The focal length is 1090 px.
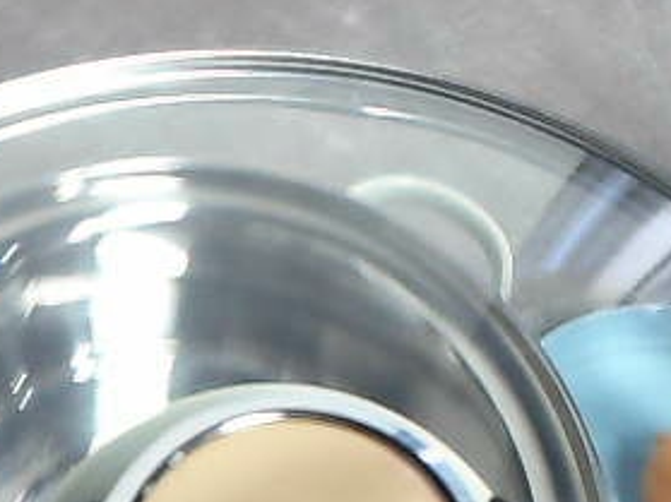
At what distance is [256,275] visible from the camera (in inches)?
8.89

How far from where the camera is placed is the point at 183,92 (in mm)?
226

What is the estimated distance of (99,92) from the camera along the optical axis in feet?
0.724

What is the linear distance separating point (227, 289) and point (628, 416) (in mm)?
298

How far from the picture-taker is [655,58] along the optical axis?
65.3cm

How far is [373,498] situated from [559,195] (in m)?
0.145

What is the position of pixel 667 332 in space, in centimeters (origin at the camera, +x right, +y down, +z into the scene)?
(14.6, 3.6, 48.7)

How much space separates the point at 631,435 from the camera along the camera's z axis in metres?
0.472

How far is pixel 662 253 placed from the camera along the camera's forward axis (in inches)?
9.29

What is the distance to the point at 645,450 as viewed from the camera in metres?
0.463

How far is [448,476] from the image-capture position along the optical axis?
11.9cm

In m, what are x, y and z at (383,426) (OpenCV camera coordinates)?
(0.005, 0.019, 0.120)

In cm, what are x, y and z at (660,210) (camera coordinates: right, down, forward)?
(6.8, -0.8, 23.3)

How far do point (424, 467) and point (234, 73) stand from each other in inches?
5.14

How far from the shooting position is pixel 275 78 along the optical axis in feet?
0.761

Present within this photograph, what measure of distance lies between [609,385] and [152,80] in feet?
1.042
